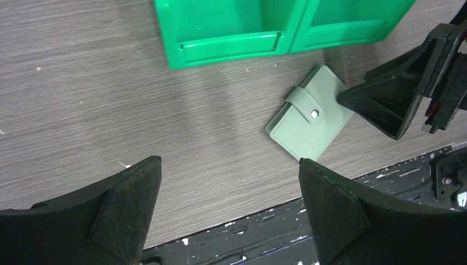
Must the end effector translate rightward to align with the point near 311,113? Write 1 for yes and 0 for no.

1

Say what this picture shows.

A wrist or hand-held camera looks down at a wood-look surface with a pale grey-green pouch-like item and a bright green open container, with black gripper parts in view.

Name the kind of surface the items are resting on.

A greyish-brown wood-look surface

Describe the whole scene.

A bright green plastic container with a divider sits at the top of the view on a greyish-brown wood-look surface. Below it and to the right is a pale, flat item with a strap and a round fastener, next to a black gripper-like tool reaching in from the right. Two dark fingers of the camera's own gripper show at the bottom, and a shiny black area lies beyond the edge of the surface.

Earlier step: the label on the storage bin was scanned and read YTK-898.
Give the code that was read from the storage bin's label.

YTK-898

